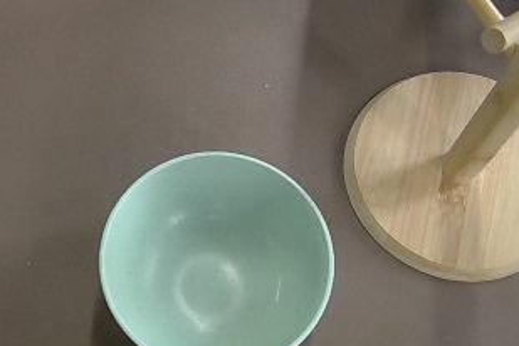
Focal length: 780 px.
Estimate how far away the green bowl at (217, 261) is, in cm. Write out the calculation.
Physical span ≈ 13.3 cm
Edges: (99, 263), (333, 263)
Span in pixels = 333 - 99 = 234 px
Depth = focal length × physical span / span in pixels = 780 × 13.3 / 234 = 44.3 cm
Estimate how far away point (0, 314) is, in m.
0.489
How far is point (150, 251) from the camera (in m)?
0.481
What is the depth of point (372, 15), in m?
0.574
